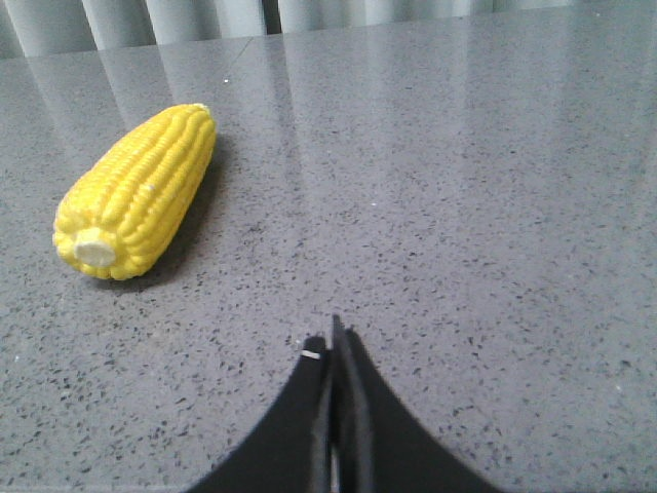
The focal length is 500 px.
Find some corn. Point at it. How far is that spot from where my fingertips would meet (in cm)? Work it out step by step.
Where the fingertips would meet: at (338, 373), depth ≈ 11.7 cm
Corn: at (119, 216), depth ≈ 22.1 cm
Forward = object depth - fingertip depth = 22.1 - 11.7 = 10.4 cm
Right of the fingertips ≈ -9.2 cm
Down from the fingertips ≈ -4.0 cm
Distance = √(forward² + right² + down²) = √(10.4² + (-9.2)² + (-4.0)²) = 14.4 cm
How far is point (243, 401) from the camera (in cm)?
17.8
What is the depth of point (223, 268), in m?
0.246
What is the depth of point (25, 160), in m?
0.390
